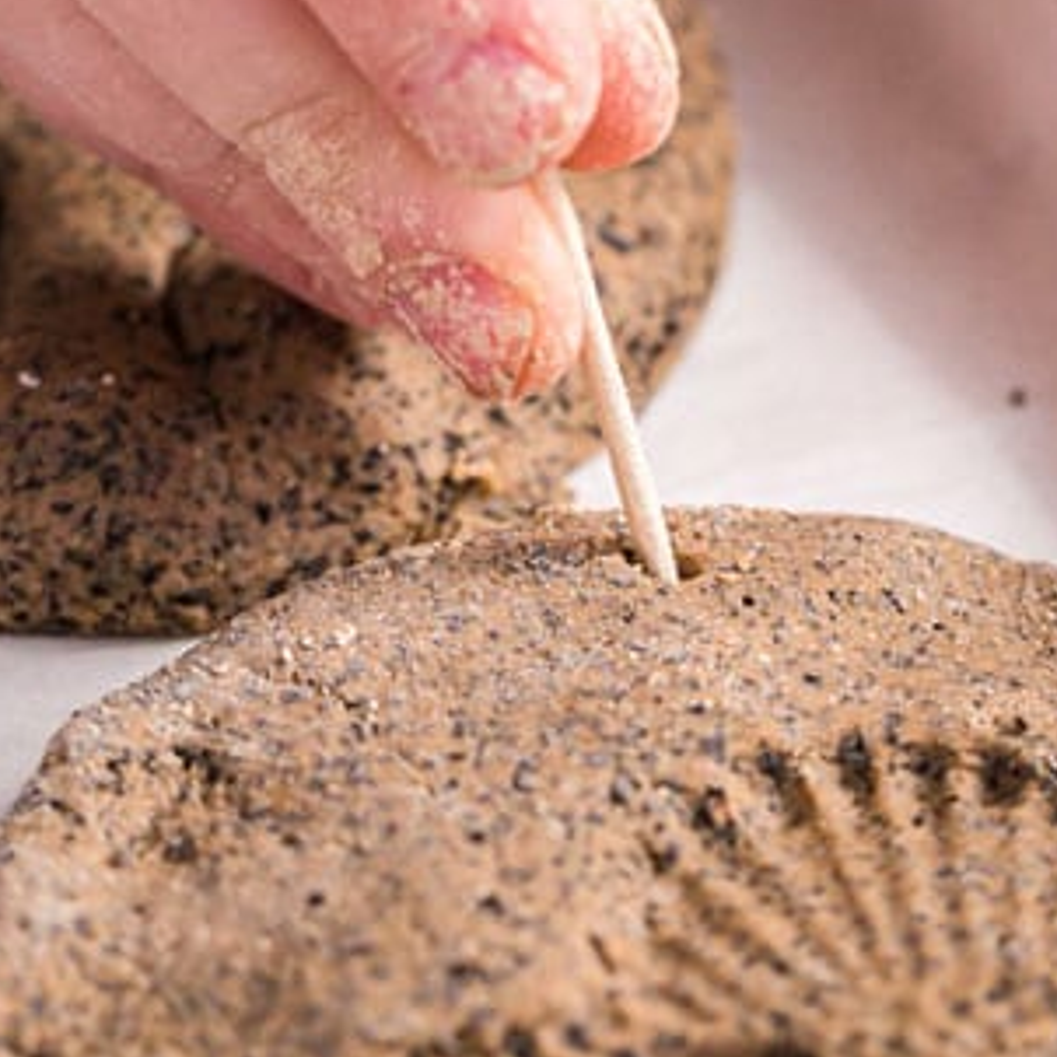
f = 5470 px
(1) Any idea how far the wooden toothpick near (614, 400) is from the spot at (631, 1006), in millimetres?
Solution: 36
(2) Say how far the spot at (782, 103) is from the spot at (1041, 1041). Give it in millimetres.
Solution: 92
(3) How far off is the wooden toothpick near (614, 400) from whoever took this picture, in millimetres?
Solution: 296
